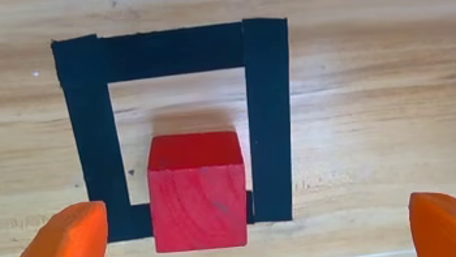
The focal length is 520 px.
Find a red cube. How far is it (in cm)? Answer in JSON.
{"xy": [197, 170], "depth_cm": 20.7}
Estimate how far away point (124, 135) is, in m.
0.240
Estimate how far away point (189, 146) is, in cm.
22.8
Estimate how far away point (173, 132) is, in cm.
24.2
